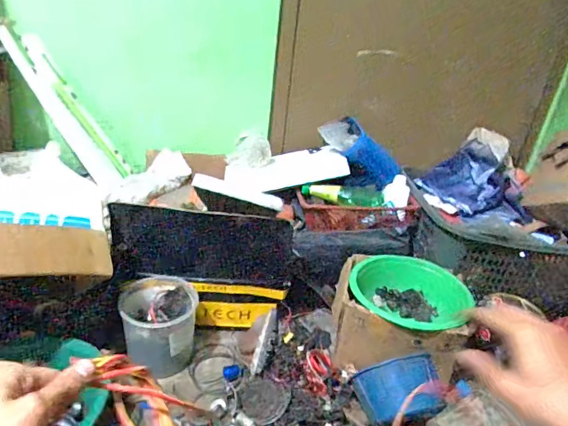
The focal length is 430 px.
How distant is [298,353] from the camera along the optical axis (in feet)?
3.340

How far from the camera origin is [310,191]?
47.06 inches

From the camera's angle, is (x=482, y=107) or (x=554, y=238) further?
(x=482, y=107)

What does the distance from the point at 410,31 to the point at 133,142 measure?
887mm

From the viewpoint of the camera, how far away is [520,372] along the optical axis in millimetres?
353

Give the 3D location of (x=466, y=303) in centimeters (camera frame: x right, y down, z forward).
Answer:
(43.6, 21.7, 103.5)

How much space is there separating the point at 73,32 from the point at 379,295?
105.8 centimetres

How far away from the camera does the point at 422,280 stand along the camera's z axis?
3.597 feet

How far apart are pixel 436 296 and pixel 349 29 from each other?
0.790 meters

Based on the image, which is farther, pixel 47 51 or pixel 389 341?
pixel 47 51

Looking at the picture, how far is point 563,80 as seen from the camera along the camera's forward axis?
4.548 feet

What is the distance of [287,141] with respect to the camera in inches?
52.27

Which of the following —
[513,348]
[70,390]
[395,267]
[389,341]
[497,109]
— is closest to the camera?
[70,390]

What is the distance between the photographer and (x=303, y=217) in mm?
1191

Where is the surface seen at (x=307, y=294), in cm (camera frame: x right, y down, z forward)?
(6.3, 21.9, 116.0)

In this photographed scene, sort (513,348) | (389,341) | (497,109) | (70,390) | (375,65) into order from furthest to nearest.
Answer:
(497,109), (375,65), (389,341), (513,348), (70,390)

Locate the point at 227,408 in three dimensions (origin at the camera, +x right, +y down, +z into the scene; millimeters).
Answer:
(-118, 407, 902)

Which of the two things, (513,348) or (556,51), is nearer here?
(513,348)

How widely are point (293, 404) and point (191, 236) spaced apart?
0.448 meters

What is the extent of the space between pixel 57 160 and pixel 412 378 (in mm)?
1042

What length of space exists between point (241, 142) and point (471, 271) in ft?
2.304

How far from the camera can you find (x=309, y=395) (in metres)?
0.932

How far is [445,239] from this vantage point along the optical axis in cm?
112.8
